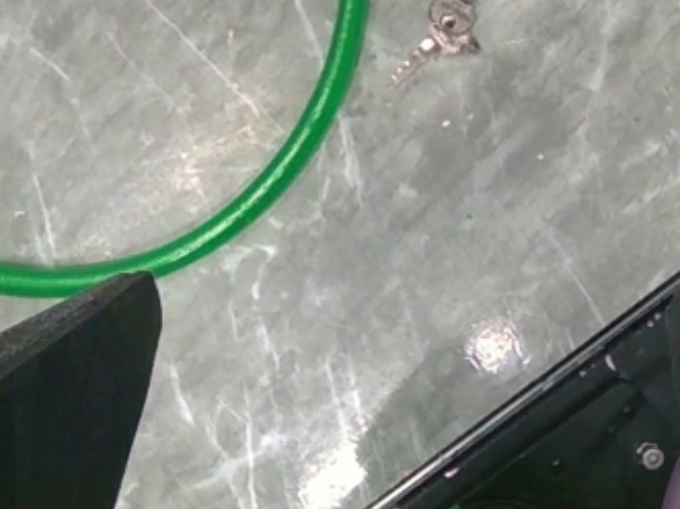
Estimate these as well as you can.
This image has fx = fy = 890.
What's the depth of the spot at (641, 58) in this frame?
The spot at (641, 58) sits about 14.9 in away.
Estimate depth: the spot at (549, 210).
Its depth is about 15.3 in.
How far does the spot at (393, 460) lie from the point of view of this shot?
That's 15.9 in.
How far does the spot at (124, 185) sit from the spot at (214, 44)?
Around 2.8 in.
